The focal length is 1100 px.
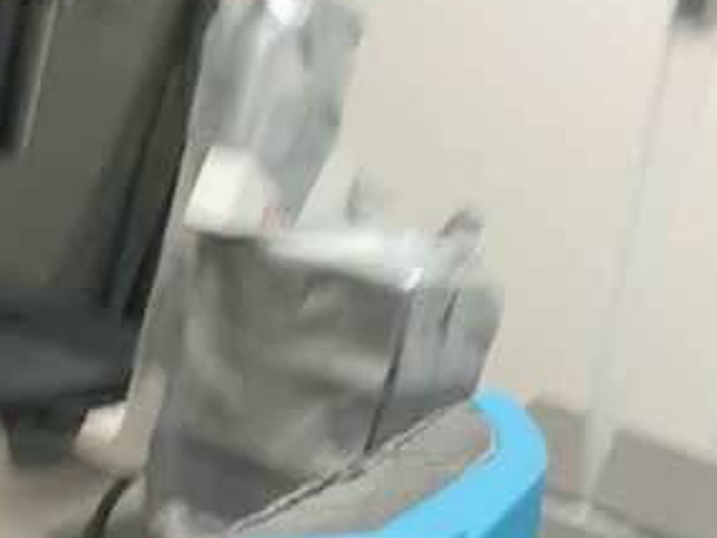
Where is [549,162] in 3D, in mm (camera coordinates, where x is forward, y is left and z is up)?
(1053, -182, 102)

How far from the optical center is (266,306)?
1.301ft

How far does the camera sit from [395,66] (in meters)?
1.147

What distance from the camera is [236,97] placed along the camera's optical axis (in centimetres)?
39.5

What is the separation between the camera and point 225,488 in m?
0.403

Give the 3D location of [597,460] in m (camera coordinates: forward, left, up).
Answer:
(0.343, -0.074, -0.060)

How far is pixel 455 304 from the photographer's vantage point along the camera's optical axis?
1.359 ft

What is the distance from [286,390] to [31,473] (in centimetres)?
15.8

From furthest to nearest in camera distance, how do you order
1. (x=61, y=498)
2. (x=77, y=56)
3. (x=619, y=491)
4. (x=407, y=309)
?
(x=77, y=56) > (x=619, y=491) > (x=61, y=498) > (x=407, y=309)

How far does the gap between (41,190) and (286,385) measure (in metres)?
1.082

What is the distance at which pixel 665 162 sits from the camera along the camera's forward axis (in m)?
0.340

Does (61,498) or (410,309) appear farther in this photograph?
(61,498)

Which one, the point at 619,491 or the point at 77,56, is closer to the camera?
the point at 619,491

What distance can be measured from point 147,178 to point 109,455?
41.20 inches

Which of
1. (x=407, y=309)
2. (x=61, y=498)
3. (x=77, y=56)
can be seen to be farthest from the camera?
(x=77, y=56)

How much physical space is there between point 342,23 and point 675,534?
32.6 centimetres

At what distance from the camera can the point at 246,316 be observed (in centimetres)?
40.0

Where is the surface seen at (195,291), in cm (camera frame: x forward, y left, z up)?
(41.1, 6.1, -0.9)

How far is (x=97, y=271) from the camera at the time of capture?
58.54 inches

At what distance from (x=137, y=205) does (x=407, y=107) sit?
1.587 feet

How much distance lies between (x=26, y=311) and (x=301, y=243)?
23.1 cm

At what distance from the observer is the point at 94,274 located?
1.489 meters

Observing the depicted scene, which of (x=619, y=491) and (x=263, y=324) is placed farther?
(x=619, y=491)
